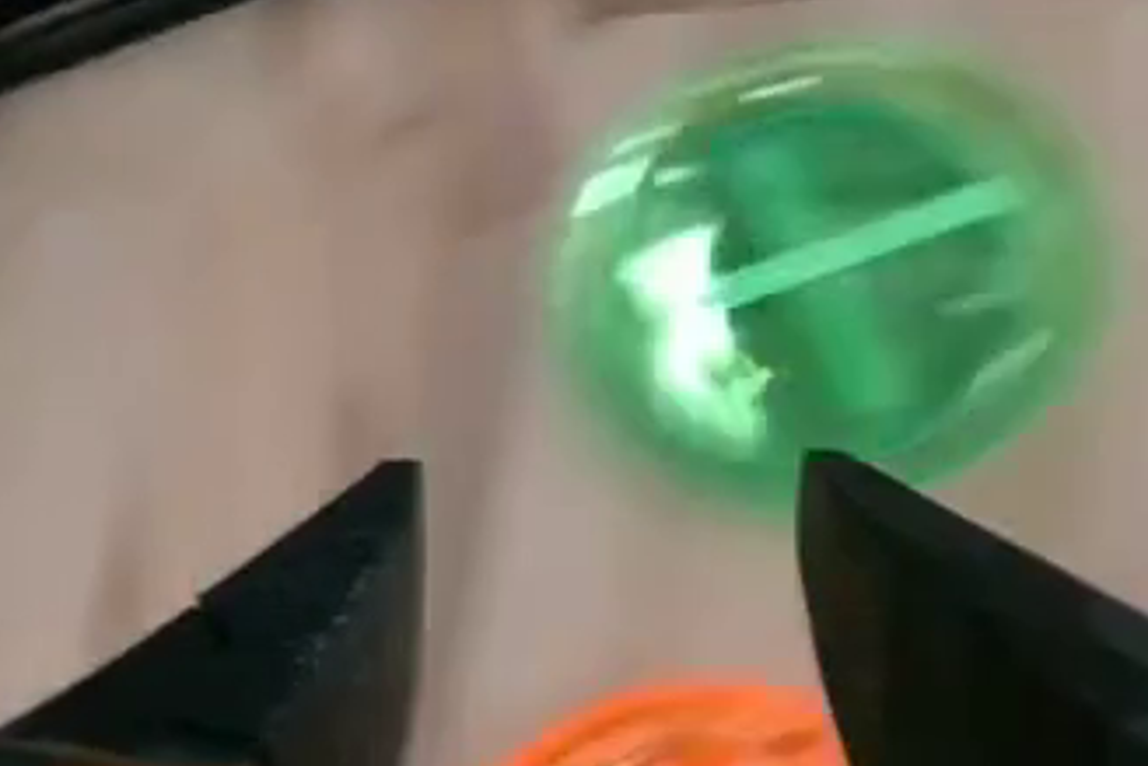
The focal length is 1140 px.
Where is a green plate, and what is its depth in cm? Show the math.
Pixel: (785, 355)
Opposite edges: (550, 309), (1101, 232)
Size in pixels = sqrt((1101 - 550)^2 + (309 - 232)^2) = 556 px
Real size: about 19.0 cm
Distance = focal length * real size / size in pixels = 1140 * 19.0 / 556 = 39.0 cm
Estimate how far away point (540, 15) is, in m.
0.508
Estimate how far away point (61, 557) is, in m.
0.454
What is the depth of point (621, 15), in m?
0.492
